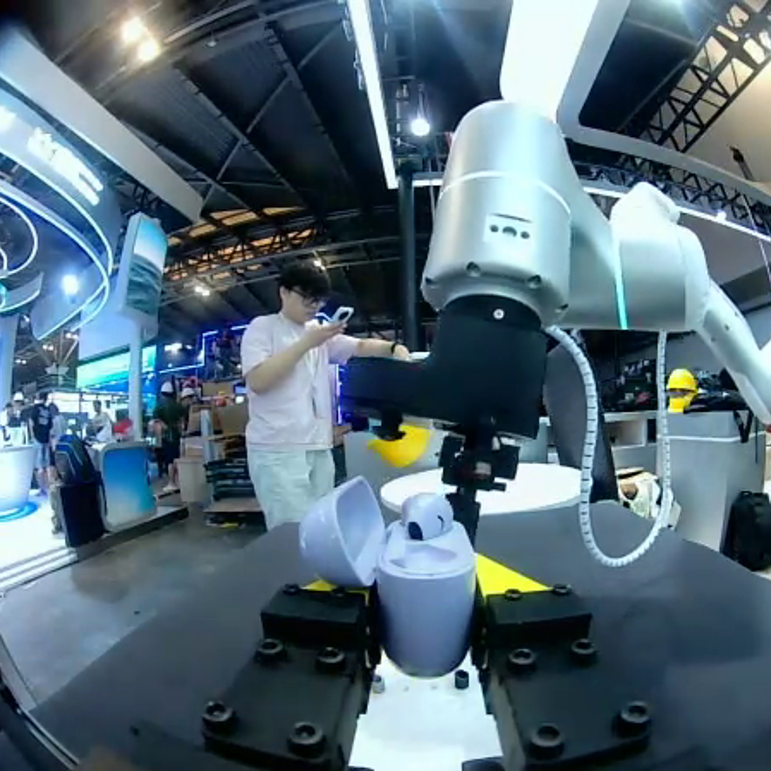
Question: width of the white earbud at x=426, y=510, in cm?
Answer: The white earbud at x=426, y=510: about 1.4 centimetres.

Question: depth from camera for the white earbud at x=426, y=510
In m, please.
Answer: About 0.098 metres.

